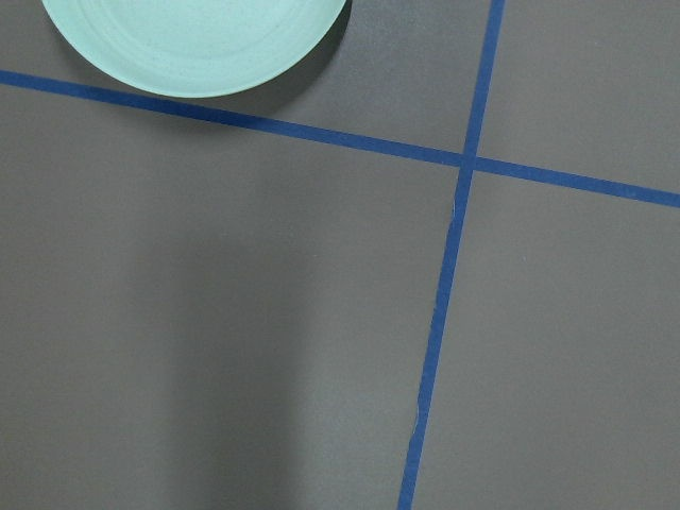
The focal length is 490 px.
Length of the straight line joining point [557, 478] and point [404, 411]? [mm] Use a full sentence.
The Euclidean distance from point [557, 478] to point [404, 411] measures 129 mm.
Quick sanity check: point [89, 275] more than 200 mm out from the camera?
Yes
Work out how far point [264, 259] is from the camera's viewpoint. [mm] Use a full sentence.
Point [264, 259] lies at roughly 369 mm from the camera.
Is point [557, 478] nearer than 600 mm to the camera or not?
Yes
